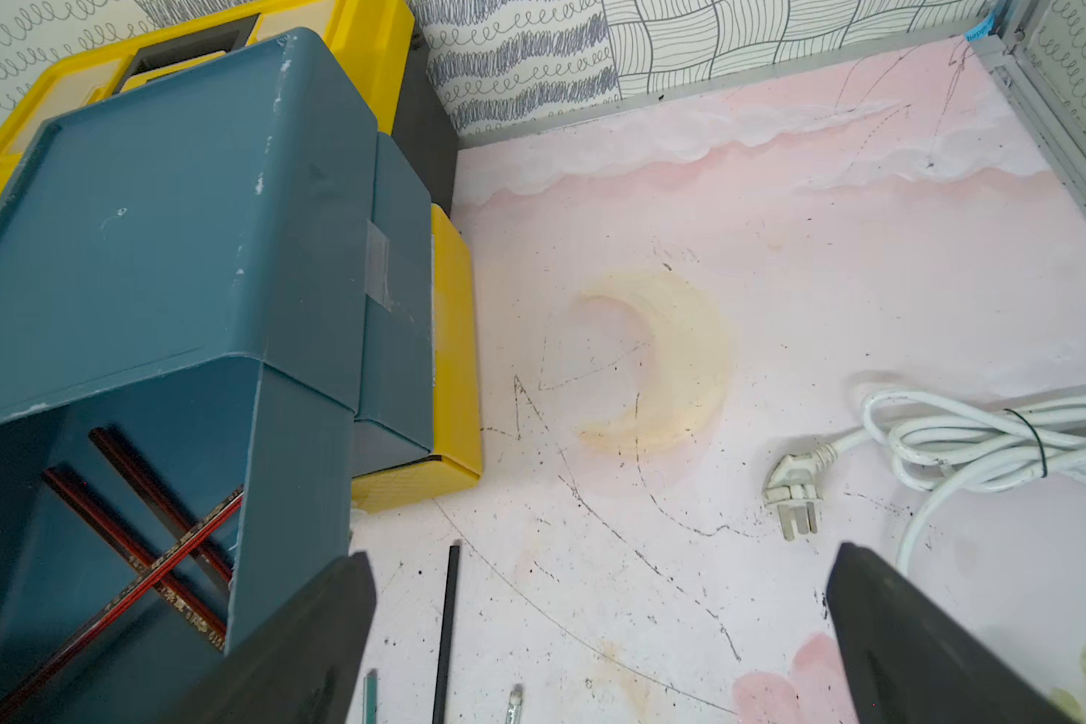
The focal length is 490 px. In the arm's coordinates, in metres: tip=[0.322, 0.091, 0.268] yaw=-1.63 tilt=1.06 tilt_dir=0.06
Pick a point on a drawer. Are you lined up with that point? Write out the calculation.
Drawer: at (89, 537)
Spot straight below the gripper: (685, 626)
Offset right in the picture: about -0.275 m
Offset up in the picture: about 0.030 m
Picture right, in the arm's axes = (cos(yaw), sin(yaw)) = (cos(-1.63), sin(-1.63)) = (-0.059, -0.998)
Picture up, in the arm's axes = (-sin(yaw), cos(yaw)) = (0.998, -0.059)
Move = offset right * picture right + offset up * picture up = -0.275 * (-0.059, -0.998) + 0.030 * (0.998, -0.059) = (0.046, 0.273) m
Target = tip + move = (0.322, 0.091) + (0.046, 0.273) = (0.368, 0.364) m
Length of the move = sqrt(0.046^2 + 0.273^2) = 0.277 m
Lined up (within 0.02 m)? 0.277 >= 0.02, so no
